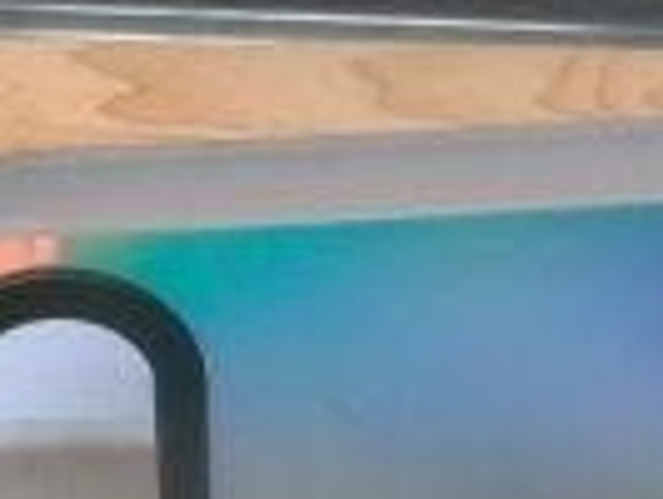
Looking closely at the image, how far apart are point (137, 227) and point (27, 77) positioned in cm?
24.8

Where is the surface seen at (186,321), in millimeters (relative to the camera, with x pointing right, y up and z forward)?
(-9, -5, 69)

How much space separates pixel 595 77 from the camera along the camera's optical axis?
30.7 cm

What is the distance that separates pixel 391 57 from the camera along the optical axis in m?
0.307

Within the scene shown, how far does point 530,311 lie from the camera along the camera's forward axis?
0.238 feet

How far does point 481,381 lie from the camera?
2.94 inches

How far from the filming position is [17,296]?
0.067 meters

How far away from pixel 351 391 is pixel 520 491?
0.64 inches

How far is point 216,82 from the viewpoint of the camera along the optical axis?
30.0cm

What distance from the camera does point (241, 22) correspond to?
3.926ft

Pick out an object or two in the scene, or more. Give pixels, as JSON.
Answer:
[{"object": "frosted clear case", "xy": [371, 416]}]

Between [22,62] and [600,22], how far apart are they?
3.350ft

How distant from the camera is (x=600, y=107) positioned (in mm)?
300

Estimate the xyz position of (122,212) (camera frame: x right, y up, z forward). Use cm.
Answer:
(-1.3, 0.2, 6.6)

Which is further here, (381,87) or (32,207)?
(381,87)
